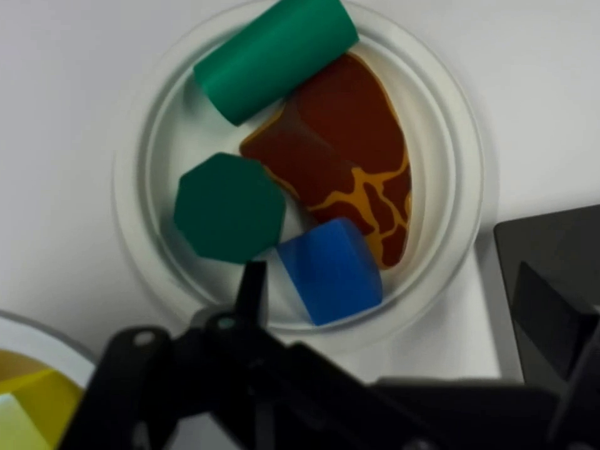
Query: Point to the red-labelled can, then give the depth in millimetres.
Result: Not found
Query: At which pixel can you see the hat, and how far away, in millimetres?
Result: Not found
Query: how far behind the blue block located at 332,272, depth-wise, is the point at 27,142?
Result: ~32 mm
